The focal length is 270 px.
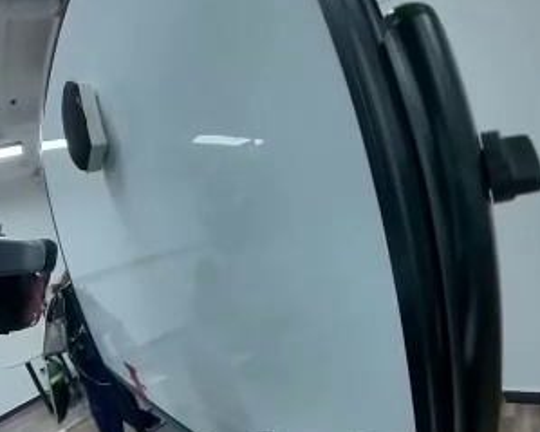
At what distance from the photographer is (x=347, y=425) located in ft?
0.41

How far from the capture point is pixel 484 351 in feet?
0.23

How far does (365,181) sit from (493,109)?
4.294 ft

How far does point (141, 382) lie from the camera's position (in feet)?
1.61

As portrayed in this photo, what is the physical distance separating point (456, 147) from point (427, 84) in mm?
23

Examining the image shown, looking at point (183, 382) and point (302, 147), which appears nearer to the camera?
point (302, 147)

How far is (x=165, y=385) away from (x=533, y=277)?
4.718ft

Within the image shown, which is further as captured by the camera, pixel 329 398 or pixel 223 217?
pixel 223 217

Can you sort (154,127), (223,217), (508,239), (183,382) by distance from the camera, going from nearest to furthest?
(223,217) → (154,127) → (183,382) → (508,239)

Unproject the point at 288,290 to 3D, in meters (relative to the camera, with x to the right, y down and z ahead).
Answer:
(0.010, 0.041, 0.148)

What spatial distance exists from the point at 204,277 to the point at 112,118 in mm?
227

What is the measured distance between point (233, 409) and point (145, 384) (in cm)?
36.7

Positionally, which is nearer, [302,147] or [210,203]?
[302,147]

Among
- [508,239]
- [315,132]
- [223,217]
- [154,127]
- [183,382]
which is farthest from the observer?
[508,239]

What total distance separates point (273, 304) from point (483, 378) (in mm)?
118

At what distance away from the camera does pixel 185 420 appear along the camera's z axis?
1.157ft

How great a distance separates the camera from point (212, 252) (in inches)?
7.76

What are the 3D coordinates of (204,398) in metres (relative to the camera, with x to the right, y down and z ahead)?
(-0.084, 0.206, 0.268)

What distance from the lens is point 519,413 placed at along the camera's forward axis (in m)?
0.81

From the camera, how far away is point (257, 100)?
149 millimetres

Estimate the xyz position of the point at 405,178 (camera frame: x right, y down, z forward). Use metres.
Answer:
(0.048, -0.016, 0.094)

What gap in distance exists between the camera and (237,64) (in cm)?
15.7

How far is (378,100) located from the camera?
9.9cm
